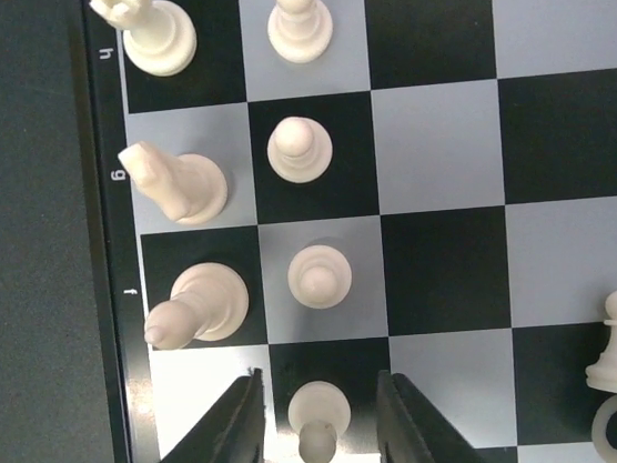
the rook seen at x=152, y=30 observed depth:
0.099 m.
depth of the bishop seen at x=196, y=308:
0.090 m.
estimated 3D distance, pixel x=503, y=363 to the knight seen at x=174, y=184:
0.091 m.
Euclidean pixel x=425, y=190–the cream pawn seen at x=314, y=424:
0.062 m.
more distant of the knight seen at x=174, y=184 / the board seen at x=435, y=134:
The board.
estimated 3D distance, the bishop seen at x=196, y=308 to the board seen at x=435, y=134:
0.071 m.
measured depth of the cream pawn seen at x=314, y=424:
0.097 m.
point-to-point distance the rook seen at x=152, y=30–pixel x=350, y=12:
0.048 m.
